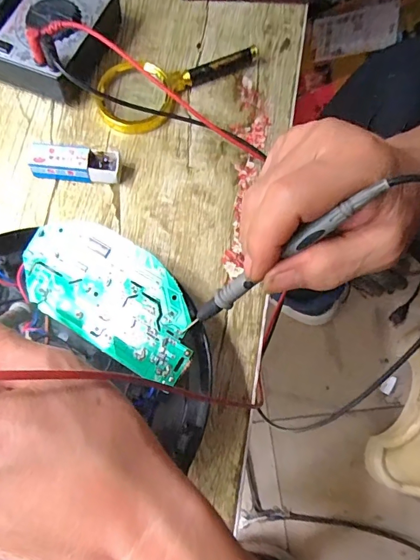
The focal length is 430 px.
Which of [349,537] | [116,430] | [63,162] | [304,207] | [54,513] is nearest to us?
[54,513]

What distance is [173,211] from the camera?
0.360 meters

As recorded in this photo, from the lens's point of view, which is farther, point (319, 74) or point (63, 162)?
point (319, 74)

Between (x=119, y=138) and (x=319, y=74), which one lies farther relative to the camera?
(x=319, y=74)

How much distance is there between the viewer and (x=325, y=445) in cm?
76.1

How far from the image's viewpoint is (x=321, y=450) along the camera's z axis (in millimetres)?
758

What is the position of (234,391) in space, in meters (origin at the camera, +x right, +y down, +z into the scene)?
(0.018, 0.085, 0.322)

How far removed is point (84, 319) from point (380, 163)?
0.671 ft

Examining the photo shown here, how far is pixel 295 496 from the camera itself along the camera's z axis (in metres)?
0.728

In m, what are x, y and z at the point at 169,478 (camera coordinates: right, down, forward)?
(-0.015, 0.075, 0.158)

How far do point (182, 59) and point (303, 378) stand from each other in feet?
1.928

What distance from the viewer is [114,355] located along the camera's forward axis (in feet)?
0.926

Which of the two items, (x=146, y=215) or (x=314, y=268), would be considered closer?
(x=314, y=268)

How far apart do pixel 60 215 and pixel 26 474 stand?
0.842 ft

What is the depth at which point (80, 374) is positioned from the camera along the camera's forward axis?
162 mm

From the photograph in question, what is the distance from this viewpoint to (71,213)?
1.167 ft

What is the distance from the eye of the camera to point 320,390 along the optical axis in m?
0.793

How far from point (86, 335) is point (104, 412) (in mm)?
136

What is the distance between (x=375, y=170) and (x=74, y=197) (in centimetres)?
24.7

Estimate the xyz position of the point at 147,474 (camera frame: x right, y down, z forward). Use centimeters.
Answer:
(-2.3, 7.2, 15.4)

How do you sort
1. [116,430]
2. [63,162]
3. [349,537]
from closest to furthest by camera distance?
1. [116,430]
2. [63,162]
3. [349,537]

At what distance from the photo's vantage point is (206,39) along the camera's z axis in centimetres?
42.0

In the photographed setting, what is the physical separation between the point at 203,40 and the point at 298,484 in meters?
0.685
